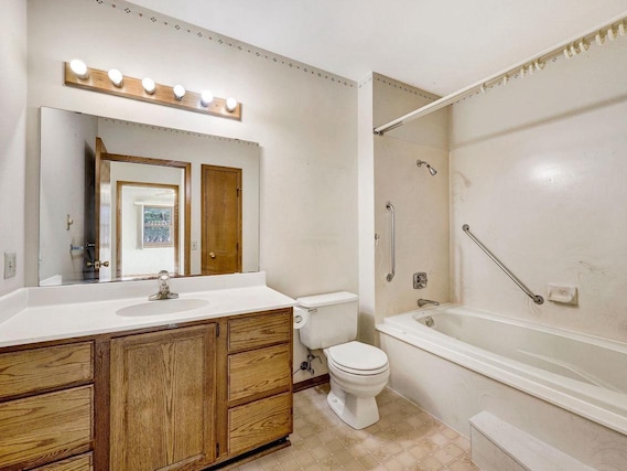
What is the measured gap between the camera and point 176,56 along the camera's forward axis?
5.83 feet

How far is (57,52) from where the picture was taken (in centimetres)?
150

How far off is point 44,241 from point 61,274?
0.60ft

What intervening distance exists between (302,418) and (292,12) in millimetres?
2552

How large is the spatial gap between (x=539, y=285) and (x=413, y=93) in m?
1.89

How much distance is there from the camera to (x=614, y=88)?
1.74 meters

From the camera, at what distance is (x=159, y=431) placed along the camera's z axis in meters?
1.26

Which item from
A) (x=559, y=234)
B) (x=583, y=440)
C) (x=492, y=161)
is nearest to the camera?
(x=583, y=440)

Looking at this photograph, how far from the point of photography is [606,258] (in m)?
1.78

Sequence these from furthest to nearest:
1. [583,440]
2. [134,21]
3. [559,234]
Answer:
[559,234] > [134,21] > [583,440]

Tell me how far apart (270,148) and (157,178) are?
0.77 m

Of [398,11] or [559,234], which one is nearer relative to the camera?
[398,11]

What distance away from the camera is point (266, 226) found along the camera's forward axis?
205 centimetres

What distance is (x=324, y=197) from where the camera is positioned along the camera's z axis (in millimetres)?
2299

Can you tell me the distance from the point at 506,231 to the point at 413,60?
1539 mm

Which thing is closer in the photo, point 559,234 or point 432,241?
point 559,234

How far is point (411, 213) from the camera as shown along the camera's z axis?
2.48 m

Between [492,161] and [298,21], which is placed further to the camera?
[492,161]

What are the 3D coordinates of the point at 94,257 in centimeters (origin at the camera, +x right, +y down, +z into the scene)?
(-121, 12, 160)

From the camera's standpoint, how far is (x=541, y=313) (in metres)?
2.08

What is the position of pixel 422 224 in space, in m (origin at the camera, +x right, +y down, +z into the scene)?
(0.99, -0.10, 2.54)

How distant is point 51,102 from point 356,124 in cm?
200

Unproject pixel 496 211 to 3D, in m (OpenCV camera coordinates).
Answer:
(1.54, -0.20, 2.36)
